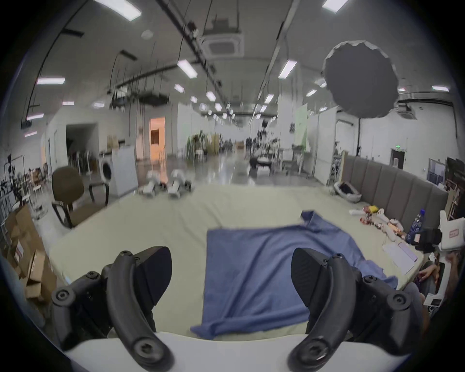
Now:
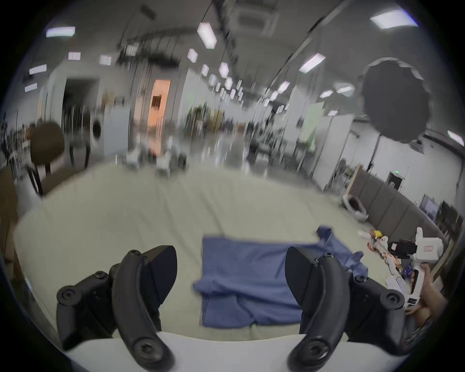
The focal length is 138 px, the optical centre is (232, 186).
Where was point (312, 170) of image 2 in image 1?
[312, 169]
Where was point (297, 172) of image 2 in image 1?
[298, 175]
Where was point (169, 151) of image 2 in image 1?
[176, 180]
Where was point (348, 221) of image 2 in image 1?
[339, 204]
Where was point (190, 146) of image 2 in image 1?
[194, 172]
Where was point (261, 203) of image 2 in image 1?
[253, 204]
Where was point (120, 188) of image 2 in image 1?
[144, 211]
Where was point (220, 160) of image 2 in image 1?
[226, 181]
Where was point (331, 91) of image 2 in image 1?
[315, 89]
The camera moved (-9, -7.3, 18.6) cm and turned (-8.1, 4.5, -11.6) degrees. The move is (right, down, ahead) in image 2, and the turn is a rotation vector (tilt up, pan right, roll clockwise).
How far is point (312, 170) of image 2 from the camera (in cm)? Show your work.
Same point in image 1: (312, 169)
Lens distortion: too large to triangulate
Estimated depth ≈ 344.1 cm
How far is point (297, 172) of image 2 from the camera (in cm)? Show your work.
Same point in image 1: (298, 175)
Lens distortion: too large to triangulate
Estimated depth ≈ 362.1 cm
